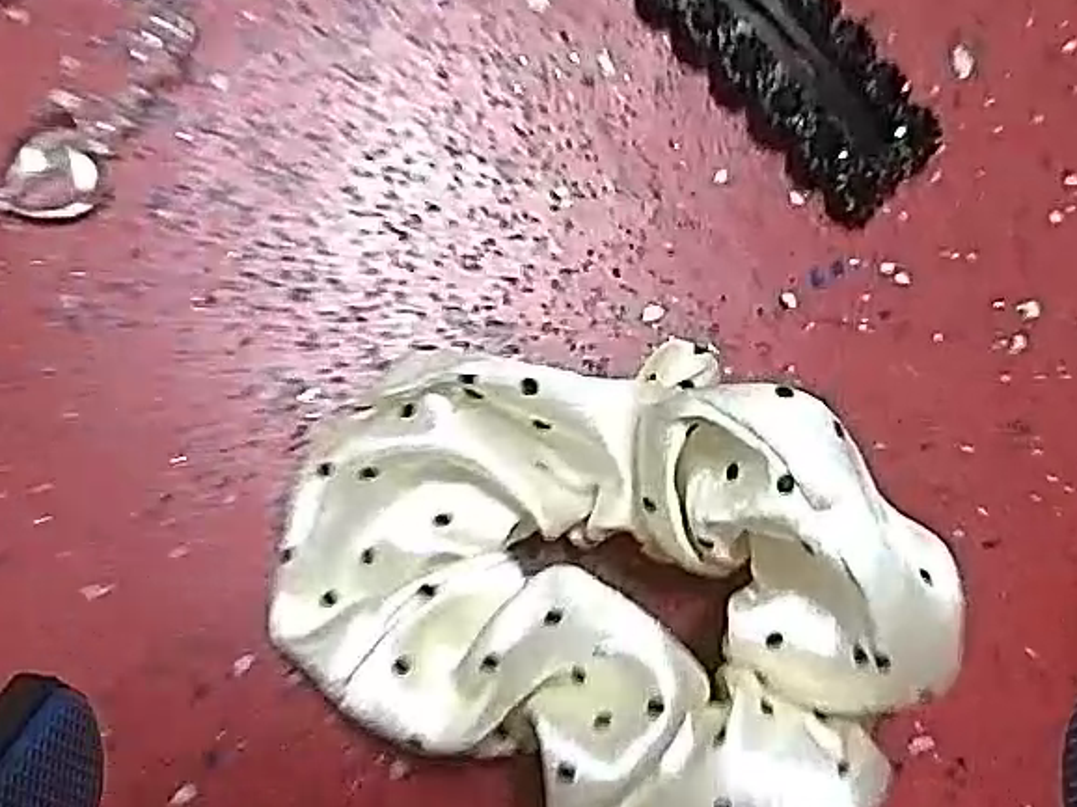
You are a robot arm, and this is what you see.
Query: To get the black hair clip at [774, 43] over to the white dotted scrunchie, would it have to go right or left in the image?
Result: Left
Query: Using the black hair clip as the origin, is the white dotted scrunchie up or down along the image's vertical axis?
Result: Down
